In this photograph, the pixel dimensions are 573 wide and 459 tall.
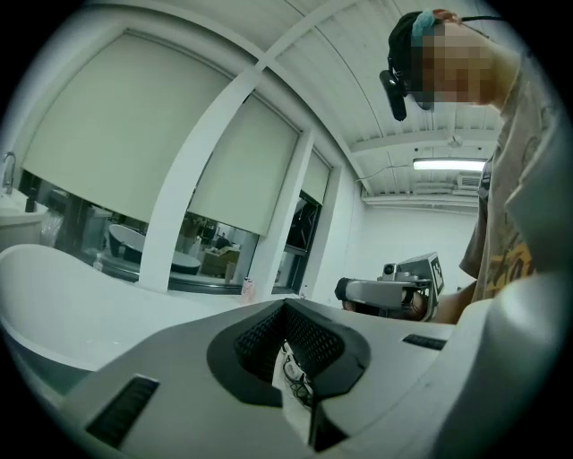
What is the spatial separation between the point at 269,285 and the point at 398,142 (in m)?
2.377

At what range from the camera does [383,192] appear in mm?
2640

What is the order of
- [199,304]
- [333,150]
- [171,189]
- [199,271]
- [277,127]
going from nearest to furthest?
1. [171,189]
2. [199,304]
3. [199,271]
4. [277,127]
5. [333,150]

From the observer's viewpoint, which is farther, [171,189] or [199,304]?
[199,304]

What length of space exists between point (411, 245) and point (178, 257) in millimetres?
3760

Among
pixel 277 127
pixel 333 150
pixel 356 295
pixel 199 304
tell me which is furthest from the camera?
pixel 333 150

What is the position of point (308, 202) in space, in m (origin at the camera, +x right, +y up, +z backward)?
(0.331, 0.414, -1.989)

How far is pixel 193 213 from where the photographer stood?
3.070ft

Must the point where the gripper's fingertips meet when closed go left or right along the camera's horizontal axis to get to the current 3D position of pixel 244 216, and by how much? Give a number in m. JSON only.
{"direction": "left", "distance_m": 0.391}

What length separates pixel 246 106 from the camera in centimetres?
105.3

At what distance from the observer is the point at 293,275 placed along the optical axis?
2029 mm

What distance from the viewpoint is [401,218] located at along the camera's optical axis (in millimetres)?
2442

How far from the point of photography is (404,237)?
2.341 metres

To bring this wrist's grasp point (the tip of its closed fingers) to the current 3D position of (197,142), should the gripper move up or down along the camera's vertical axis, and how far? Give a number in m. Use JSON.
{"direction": "up", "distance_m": 0.667}

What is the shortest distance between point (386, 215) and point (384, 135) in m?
1.805

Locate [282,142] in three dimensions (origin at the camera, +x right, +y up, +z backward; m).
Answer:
(-0.045, 1.009, -1.399)

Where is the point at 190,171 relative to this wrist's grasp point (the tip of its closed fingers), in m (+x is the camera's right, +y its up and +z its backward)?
(-0.652, 0.443, -0.646)

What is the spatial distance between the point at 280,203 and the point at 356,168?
1.638 m

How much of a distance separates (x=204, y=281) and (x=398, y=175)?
3389 mm

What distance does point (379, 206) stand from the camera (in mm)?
2792

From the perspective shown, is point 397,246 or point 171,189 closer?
point 171,189

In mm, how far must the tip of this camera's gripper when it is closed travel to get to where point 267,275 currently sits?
1216

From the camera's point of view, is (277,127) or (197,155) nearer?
(197,155)

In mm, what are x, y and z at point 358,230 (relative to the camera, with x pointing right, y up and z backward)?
(1549, -24, -2705)

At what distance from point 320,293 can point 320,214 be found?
120.8 cm

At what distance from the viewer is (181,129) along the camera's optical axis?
742 mm

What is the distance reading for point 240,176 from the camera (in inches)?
44.94
